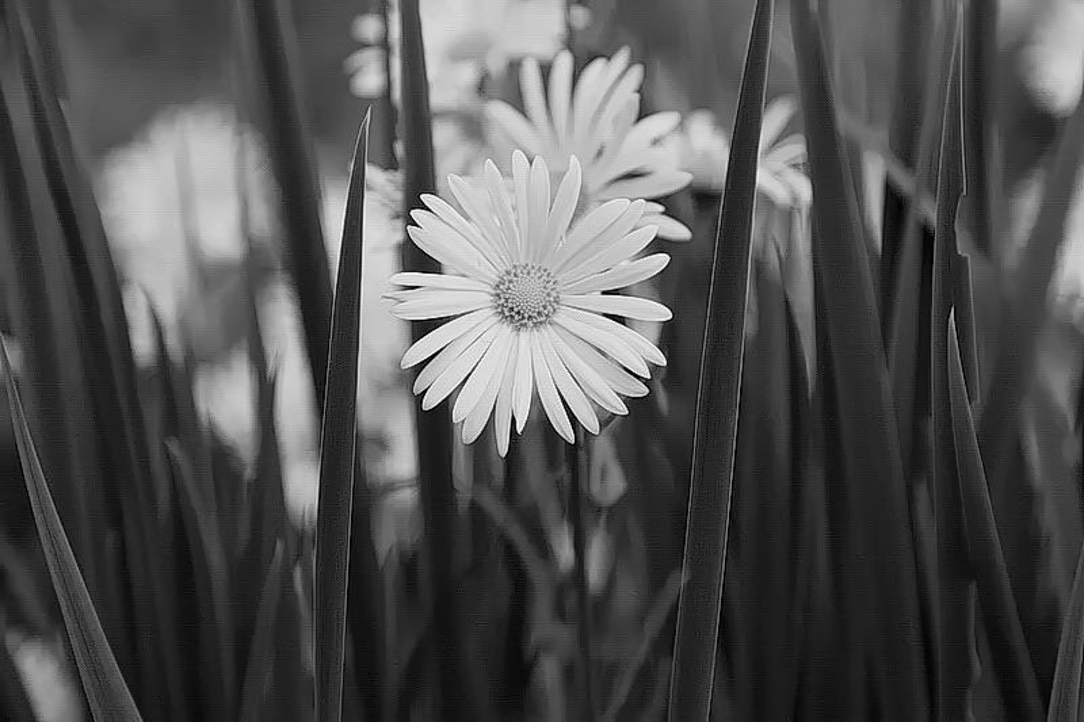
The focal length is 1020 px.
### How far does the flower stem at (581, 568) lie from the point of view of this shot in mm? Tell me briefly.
Estimated at 230 millimeters.

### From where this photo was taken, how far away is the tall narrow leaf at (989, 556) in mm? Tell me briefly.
221 millimeters from the camera.

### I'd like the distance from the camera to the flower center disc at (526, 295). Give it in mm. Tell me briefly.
Depth: 217 millimeters.

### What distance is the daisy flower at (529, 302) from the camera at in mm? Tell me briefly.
Somewhere near 217 millimeters.

